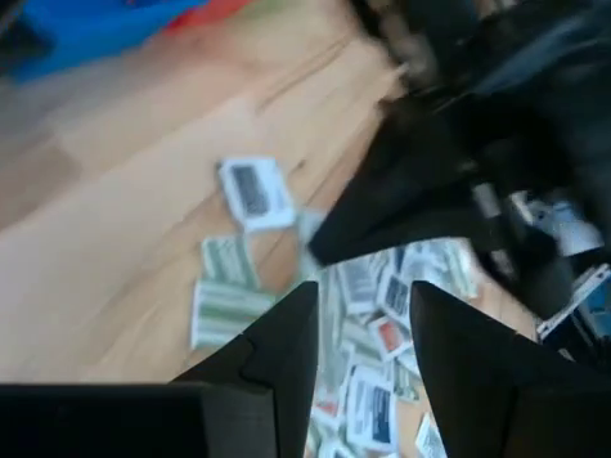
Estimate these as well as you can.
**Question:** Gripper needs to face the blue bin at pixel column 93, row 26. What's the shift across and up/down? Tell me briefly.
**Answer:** Approximately 11.0 centimeters left and 7.7 centimeters up.

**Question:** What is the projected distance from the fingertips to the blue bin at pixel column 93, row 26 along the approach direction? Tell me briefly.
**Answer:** The blue bin at pixel column 93, row 26: 9.5 centimeters.

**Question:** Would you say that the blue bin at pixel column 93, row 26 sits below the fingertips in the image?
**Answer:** No.

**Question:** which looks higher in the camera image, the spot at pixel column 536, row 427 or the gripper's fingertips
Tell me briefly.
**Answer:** The gripper's fingertips are higher in the camera image.

